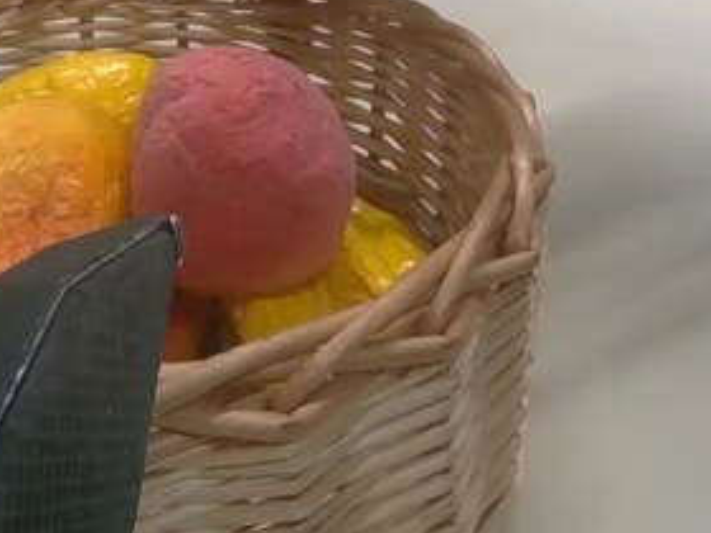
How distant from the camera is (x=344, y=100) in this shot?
318 millimetres

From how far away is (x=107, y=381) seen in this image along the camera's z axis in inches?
3.23

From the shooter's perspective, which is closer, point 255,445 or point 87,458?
point 87,458

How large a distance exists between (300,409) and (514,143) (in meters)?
0.088

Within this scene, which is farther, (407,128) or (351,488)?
(407,128)

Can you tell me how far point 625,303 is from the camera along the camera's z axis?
319mm

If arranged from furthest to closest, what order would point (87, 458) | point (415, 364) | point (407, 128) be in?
point (407, 128) > point (415, 364) > point (87, 458)

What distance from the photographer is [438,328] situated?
17.0 centimetres

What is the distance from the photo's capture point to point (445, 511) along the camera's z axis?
199 mm

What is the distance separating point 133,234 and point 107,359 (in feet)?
0.045

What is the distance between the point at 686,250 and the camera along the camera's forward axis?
340 mm

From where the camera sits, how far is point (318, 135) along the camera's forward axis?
245mm

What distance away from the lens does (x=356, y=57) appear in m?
0.307

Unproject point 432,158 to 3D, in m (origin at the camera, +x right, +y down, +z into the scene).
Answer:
(0.023, -0.033, 0.304)

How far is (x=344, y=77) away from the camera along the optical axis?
31.4cm

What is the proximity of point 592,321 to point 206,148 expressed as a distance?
0.141 meters

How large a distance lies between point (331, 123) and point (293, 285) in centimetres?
4.2

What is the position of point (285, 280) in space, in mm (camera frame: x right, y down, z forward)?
(-17, 3, 255)

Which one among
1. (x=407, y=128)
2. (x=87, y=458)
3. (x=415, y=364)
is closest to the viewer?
(x=87, y=458)

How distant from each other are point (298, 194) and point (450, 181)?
0.227ft

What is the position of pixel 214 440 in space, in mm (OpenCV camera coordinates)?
(-22, 27, 166)
